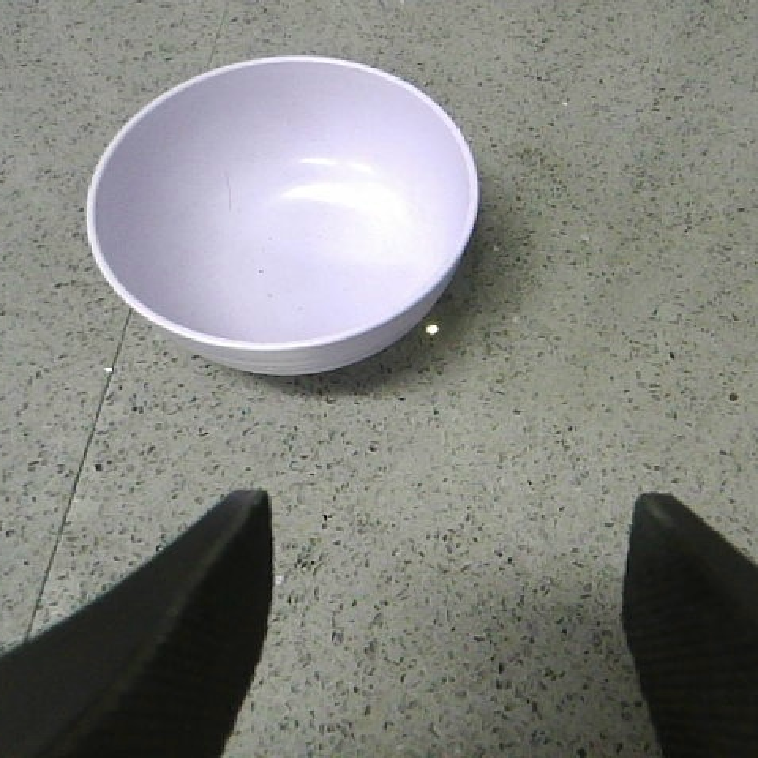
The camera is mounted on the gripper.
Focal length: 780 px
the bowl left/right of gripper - Left.
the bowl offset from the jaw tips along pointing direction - 8.8 in.
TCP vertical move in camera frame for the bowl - Up.
